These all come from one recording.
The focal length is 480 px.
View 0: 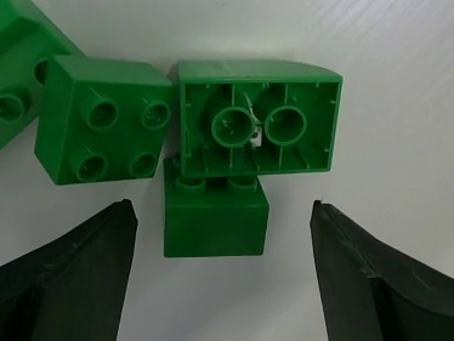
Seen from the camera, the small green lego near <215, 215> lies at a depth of 0.141 metres.
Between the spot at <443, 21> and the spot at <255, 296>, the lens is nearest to the spot at <443, 21>.
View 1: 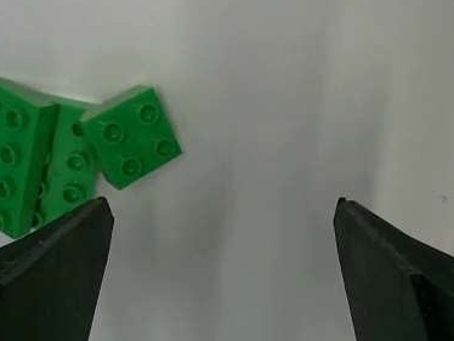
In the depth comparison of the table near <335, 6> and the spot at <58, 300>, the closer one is the spot at <58, 300>.
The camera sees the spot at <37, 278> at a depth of 0.100 metres.
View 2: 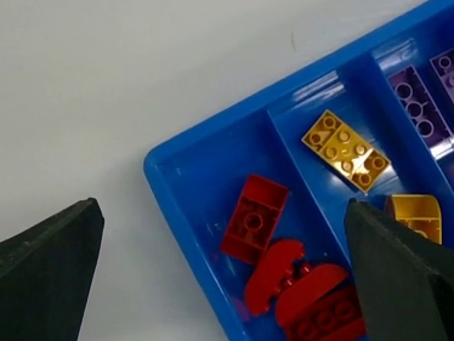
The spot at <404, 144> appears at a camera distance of 0.348 metres.
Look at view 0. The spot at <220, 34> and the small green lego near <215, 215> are 0.056 metres apart.
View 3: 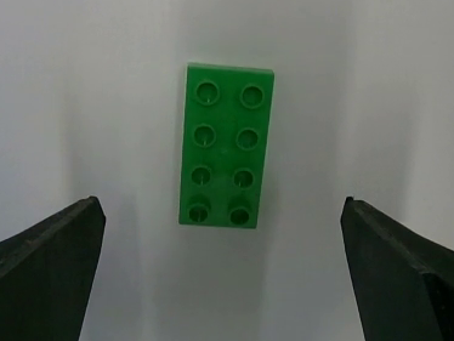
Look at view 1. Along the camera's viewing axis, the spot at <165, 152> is 0.197 metres out.
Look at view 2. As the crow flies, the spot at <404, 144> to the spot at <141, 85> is 0.215 metres.
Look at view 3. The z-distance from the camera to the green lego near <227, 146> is 0.176 metres.
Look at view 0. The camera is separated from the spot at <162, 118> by 0.135 metres.
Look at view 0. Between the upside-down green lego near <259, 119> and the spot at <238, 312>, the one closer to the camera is the upside-down green lego near <259, 119>.
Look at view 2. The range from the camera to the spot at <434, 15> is 0.301 metres.
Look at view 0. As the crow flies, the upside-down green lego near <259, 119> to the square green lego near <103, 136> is 0.045 metres.
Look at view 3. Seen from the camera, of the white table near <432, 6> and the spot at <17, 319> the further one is the white table near <432, 6>.
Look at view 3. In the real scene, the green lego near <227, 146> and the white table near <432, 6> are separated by 0.090 metres, point to point.
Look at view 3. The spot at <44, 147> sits 0.185 metres from the camera.
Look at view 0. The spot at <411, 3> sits 0.151 metres from the camera.
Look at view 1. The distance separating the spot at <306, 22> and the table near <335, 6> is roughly 0.014 metres.
